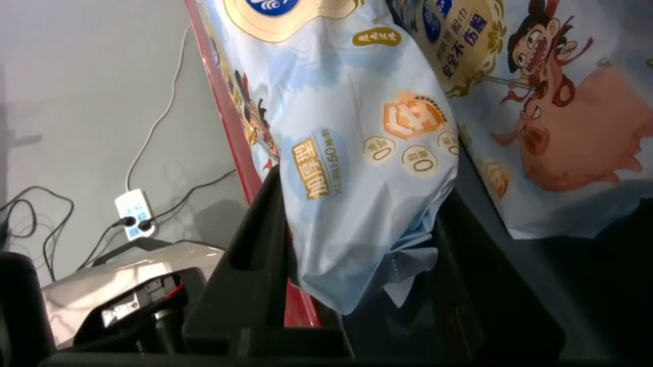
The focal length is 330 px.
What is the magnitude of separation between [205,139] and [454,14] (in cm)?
120.1

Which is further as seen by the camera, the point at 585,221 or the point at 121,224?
the point at 121,224

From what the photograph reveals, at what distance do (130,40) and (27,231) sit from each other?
87.1 cm

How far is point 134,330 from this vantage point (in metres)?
0.84

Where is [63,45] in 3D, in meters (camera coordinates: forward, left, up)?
(1.448, 1.155, 0.607)

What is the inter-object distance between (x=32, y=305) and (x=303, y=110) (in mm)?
445

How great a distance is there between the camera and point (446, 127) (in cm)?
10.2

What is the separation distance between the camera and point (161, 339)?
844 millimetres

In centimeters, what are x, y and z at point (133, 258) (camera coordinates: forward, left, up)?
(88.3, 51.6, -20.3)

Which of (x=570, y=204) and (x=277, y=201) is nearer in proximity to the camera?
(x=277, y=201)

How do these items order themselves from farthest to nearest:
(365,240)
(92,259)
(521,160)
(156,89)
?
(156,89) → (92,259) → (521,160) → (365,240)

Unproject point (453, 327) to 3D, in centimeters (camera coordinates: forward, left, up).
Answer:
(8.1, -3.2, -3.6)

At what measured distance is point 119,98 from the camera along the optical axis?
1.34m

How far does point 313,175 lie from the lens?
0.301ft

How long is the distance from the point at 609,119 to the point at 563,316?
0.391 ft

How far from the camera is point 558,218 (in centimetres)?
16.6

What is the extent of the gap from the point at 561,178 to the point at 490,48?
3.06 inches

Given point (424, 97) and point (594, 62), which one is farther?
point (594, 62)

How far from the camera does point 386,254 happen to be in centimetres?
9.0

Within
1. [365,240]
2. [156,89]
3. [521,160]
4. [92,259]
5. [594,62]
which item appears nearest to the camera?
[365,240]

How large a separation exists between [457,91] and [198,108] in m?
1.28

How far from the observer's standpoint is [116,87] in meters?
1.36

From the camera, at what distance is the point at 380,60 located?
0.365ft
